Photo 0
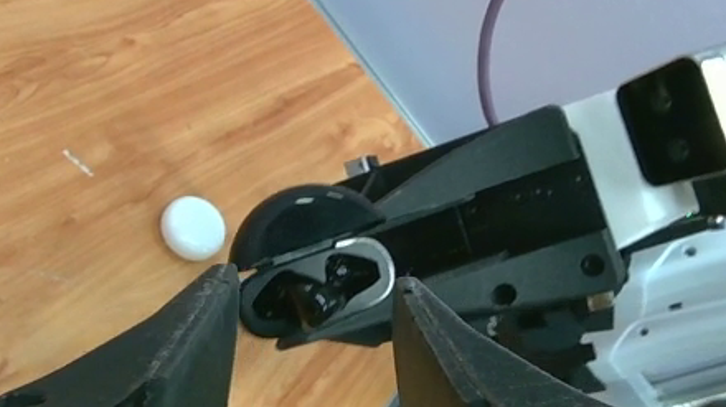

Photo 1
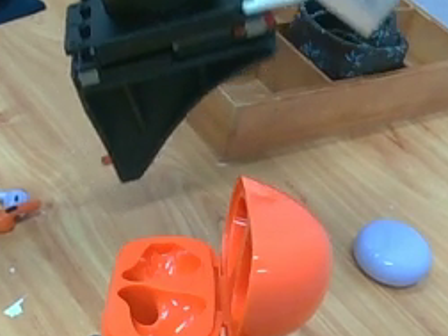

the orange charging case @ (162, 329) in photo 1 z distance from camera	12 centimeters
